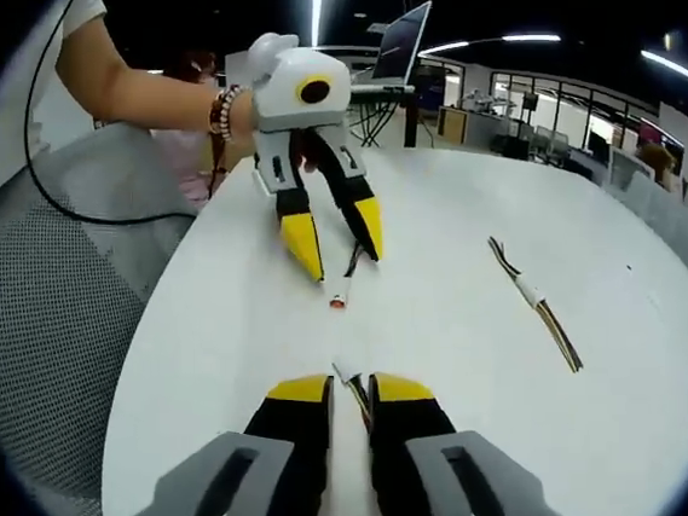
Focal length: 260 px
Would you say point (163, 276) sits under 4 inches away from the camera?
no
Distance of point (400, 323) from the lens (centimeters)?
16.1 centimeters
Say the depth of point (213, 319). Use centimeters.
16.2 centimeters
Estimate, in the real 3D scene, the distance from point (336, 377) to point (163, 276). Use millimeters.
185 millimeters
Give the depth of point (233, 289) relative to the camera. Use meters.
0.186 meters
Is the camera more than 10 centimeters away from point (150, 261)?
yes
